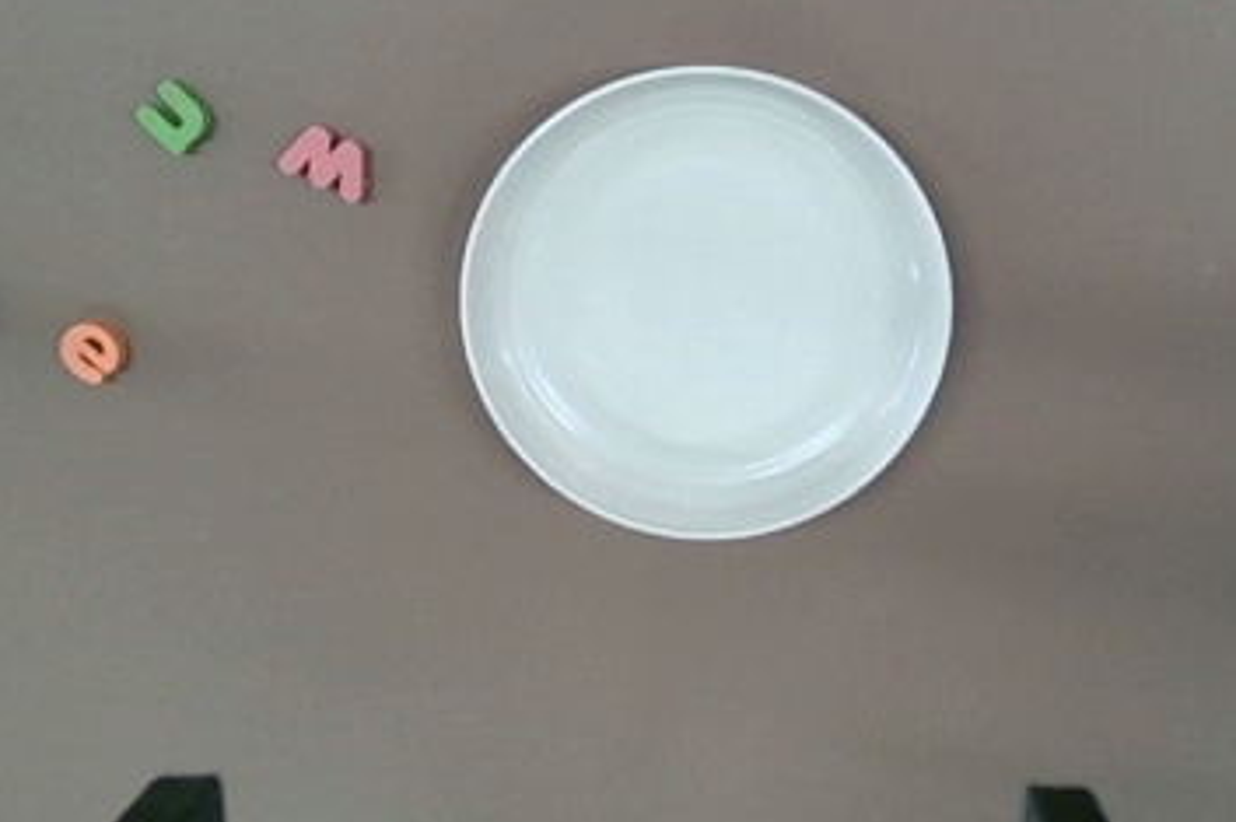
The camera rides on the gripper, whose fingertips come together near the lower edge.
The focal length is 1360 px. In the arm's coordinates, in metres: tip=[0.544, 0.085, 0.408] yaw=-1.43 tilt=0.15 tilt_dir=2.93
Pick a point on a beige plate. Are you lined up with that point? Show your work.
Beige plate: at (709, 302)
Going straight down, the gripper lands at: (740, 219)
Gap right in the picture ≈ -0.013 m
Gap up in the picture ≈ -0.036 m
Picture right, in the arm's axes = (cos(yaw), sin(yaw)) = (cos(-1.43), sin(-1.43)) = (0.140, -0.990)
Picture up, in the arm's axes = (-sin(yaw), cos(yaw)) = (0.990, 0.140)
Move = gap right · picture right + gap up · picture up = -0.013 · (0.140, -0.990) + (-0.036) · (0.990, 0.140) = (-0.037, 0.008) m
New position = tip + move = (0.544, 0.085) + (-0.037, 0.008) = (0.507, 0.093) m
Length of the move = √((-0.037)² + 0.008²) = 0.038 m
Lined up (within 0.02 m)? 0.038 ≥ 0.02, so no
